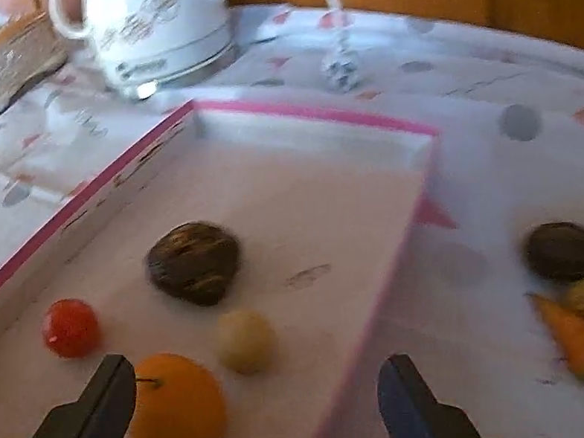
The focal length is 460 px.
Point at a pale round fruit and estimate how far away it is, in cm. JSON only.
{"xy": [245, 342], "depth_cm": 17.7}
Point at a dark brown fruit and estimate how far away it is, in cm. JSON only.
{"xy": [195, 274], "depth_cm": 20.6}
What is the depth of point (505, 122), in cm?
28.3
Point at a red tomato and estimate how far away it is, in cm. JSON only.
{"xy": [70, 328], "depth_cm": 19.6}
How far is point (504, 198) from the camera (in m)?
0.245
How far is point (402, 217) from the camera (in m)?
0.238
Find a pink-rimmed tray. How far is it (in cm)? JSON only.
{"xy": [309, 116], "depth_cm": 29.3}
